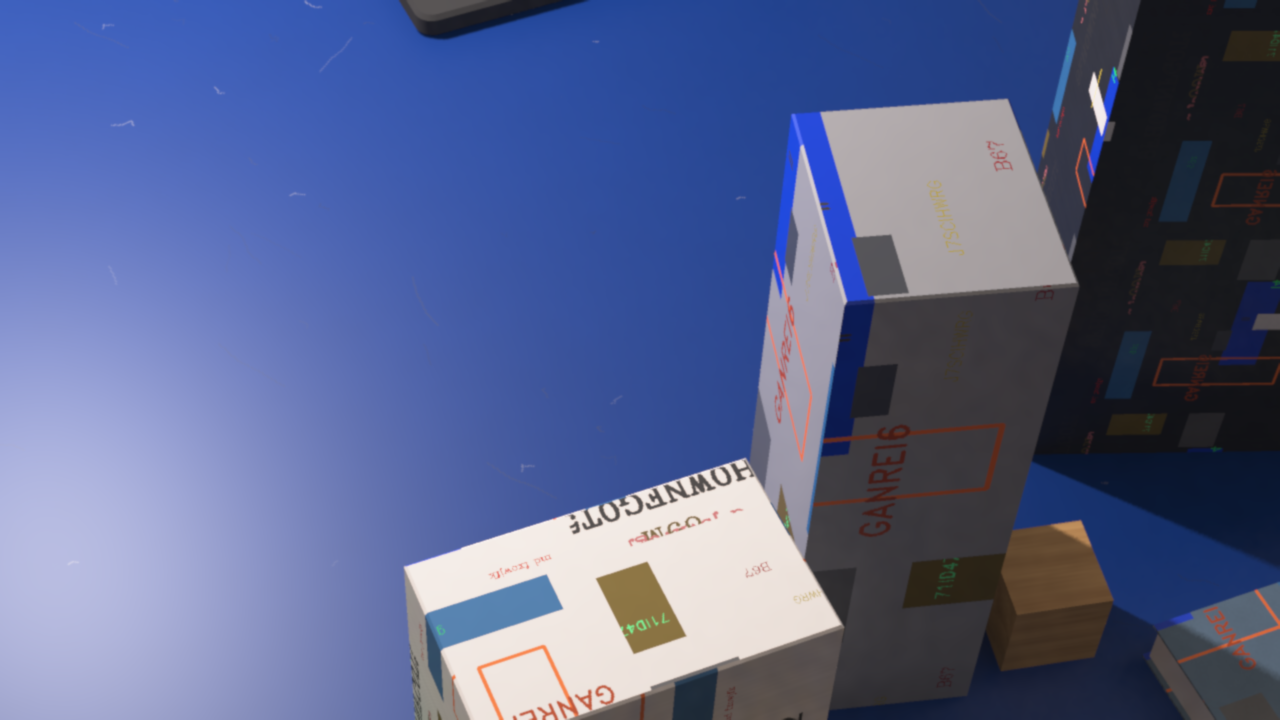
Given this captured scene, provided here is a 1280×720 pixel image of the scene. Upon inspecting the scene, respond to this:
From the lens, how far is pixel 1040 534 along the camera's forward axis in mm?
774

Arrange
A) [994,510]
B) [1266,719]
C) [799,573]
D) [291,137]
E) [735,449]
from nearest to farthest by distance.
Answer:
1. [799,573]
2. [994,510]
3. [1266,719]
4. [735,449]
5. [291,137]

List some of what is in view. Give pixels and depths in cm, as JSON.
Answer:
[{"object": "block", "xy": [1048, 598], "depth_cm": 75.6}]

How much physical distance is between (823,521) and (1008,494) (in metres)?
0.06

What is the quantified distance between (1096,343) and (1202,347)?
0.131 ft

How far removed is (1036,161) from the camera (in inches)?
37.50

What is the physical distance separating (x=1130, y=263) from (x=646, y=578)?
253 millimetres

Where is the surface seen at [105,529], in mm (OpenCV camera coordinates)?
(-196, 62, 804)

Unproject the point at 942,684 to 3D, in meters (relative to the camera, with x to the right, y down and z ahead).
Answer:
(0.105, 0.113, 0.761)

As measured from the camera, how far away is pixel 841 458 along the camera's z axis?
0.66m

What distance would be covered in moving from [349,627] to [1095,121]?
0.31m

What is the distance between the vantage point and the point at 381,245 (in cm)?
90.4

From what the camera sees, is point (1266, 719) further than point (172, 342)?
No

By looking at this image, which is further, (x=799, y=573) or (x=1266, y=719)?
(x=1266, y=719)

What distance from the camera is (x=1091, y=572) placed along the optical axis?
76.4 cm

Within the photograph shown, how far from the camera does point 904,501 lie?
677 mm

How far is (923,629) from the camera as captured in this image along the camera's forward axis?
0.73m

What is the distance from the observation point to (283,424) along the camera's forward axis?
0.84 m
